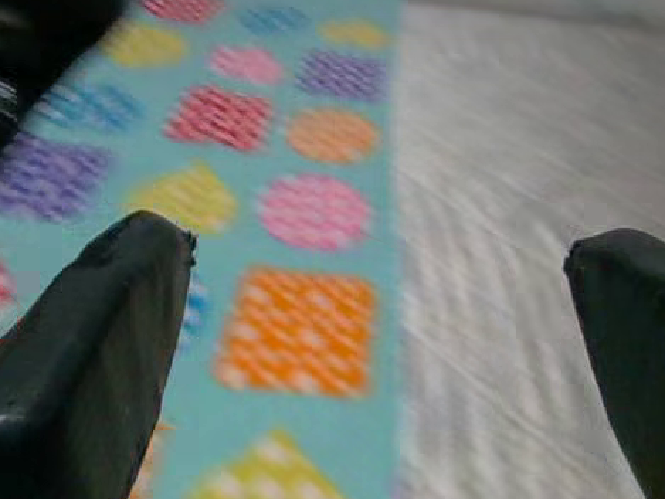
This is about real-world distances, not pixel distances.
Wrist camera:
<question>What's the spatial distance between point 10,270 and point 353,315? Roughly is fine.</question>
<answer>Around 34 centimeters</answer>
<question>Can you measure point 421,440 to point 515,401? Roughly is fine.</question>
<answer>Around 9 centimeters</answer>
<question>Distance of point 158,55 from the lens? Roughly is fine.</question>
<answer>Around 88 centimeters</answer>
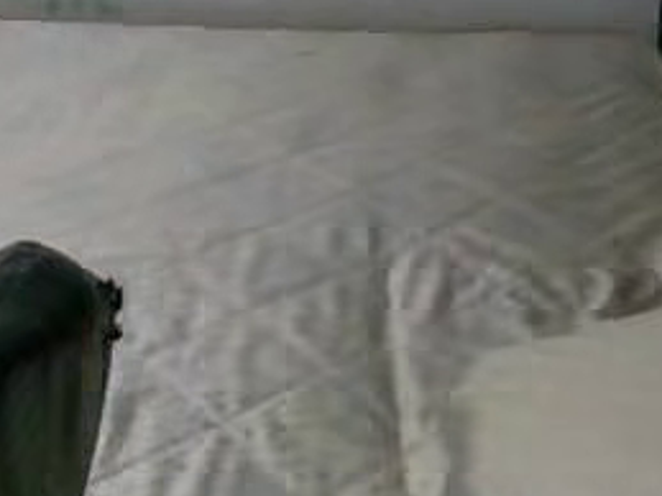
<question>What's the spatial distance between point 75,182 and point 624,182? Roughly is fine.</question>
<answer>Around 50 centimeters</answer>
<question>Can you measure point 54,149 to point 169,412? Roughly is fine.</question>
<answer>Around 41 centimeters</answer>
<question>Distance of point 609,52 from the lens? Roughly is fine.</question>
<answer>Around 118 centimeters</answer>
